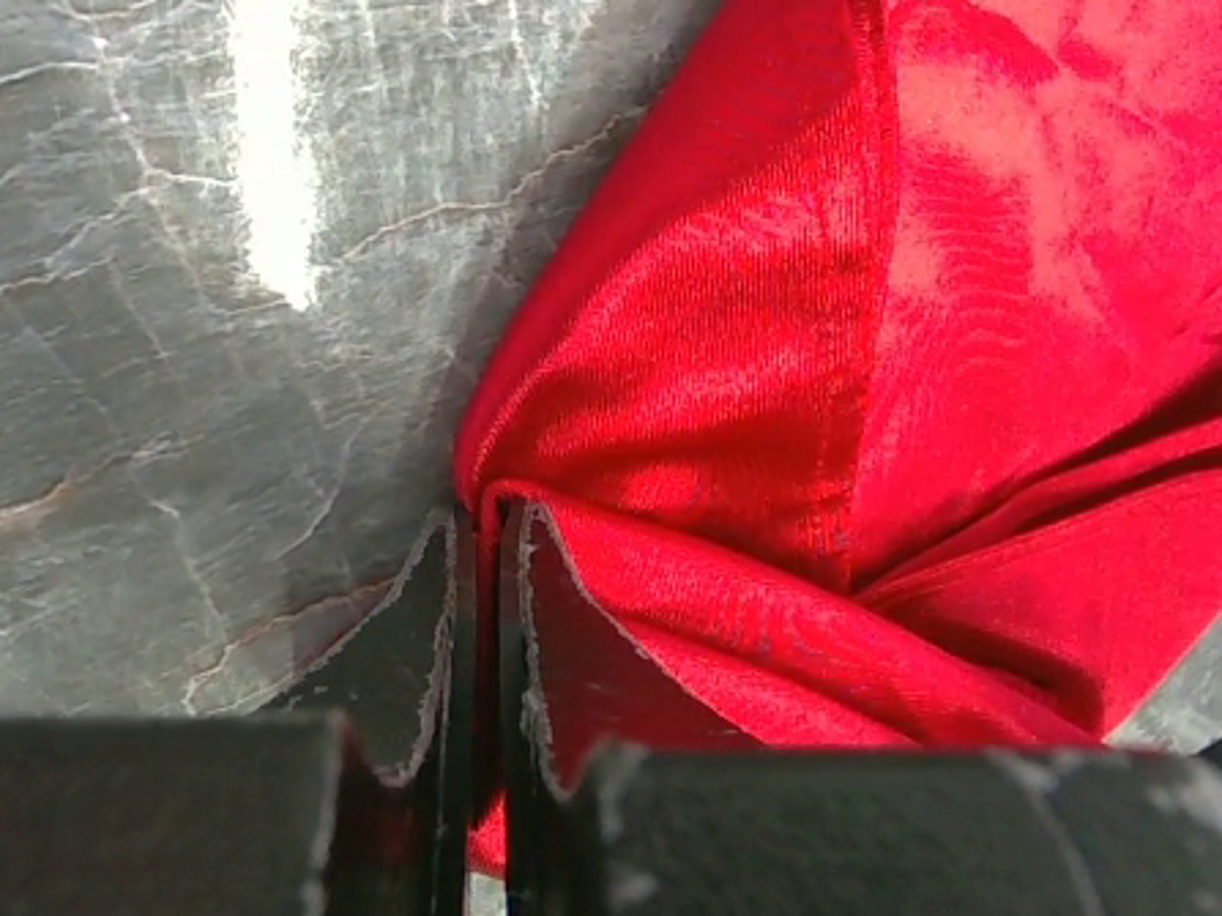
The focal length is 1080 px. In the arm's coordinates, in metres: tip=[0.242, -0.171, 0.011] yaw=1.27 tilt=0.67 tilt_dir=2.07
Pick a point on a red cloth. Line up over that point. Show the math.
Red cloth: at (930, 373)
Spot straight below the gripper: (477, 516)
Offset right in the picture: about 0.088 m
Offset up in the picture: about 0.005 m
Picture right, in the arm's axes = (cos(yaw), sin(yaw)) = (cos(1.27), sin(1.27)) = (0.296, 0.955)
Picture up, in the arm's axes = (-sin(yaw), cos(yaw)) = (-0.955, 0.296)
Move = offset right * picture right + offset up * picture up = 0.088 * (0.296, 0.955) + 0.005 * (-0.955, 0.296) = (0.021, 0.086) m
Target = tip + move = (0.242, -0.171) + (0.021, 0.086) = (0.263, -0.085) m
Distance to move = sqrt(0.021^2 + 0.086^2) = 0.089 m
Lined up already (within 0.02 m)? 0.089 >= 0.02, so no
